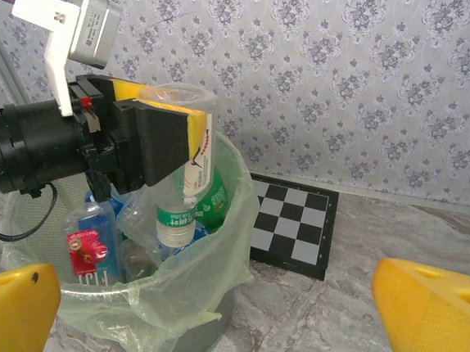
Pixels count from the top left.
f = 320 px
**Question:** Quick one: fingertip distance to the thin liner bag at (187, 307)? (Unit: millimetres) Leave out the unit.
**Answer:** 194

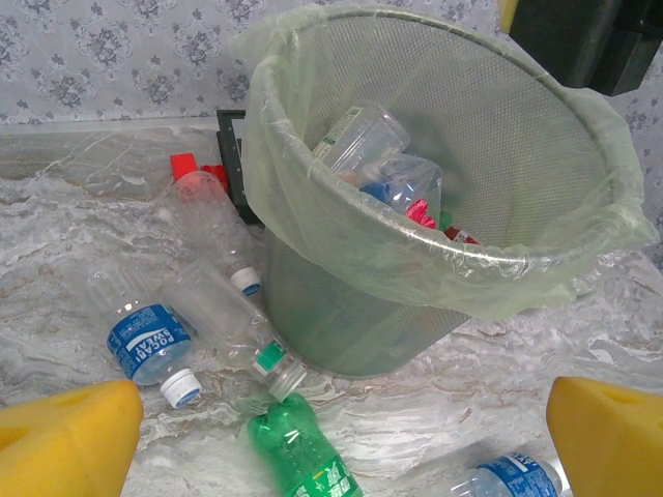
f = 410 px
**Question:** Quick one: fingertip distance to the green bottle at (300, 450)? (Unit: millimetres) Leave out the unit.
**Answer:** 288

